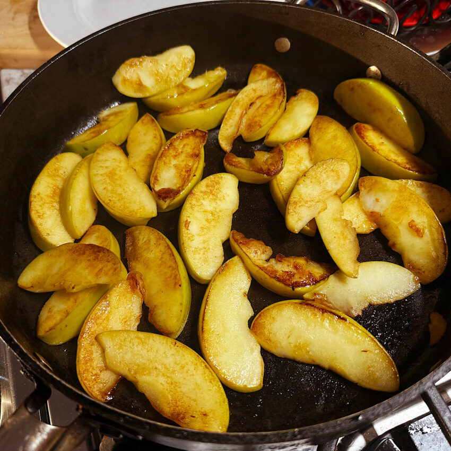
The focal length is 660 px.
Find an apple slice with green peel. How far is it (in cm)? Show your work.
Position in the image: (326, 343)
Edge pixels: (259, 314), (398, 374)
Size in pixels = sqrt((398 - 259)^2 + (374 - 314)^2) = 151 px
Real size: about 7.2 cm
Distance from the camera = focal length * real size / size in pixels = 660 * 7.2 / 151 = 31.5 cm
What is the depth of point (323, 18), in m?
0.38
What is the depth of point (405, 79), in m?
0.38
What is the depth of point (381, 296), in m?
0.33
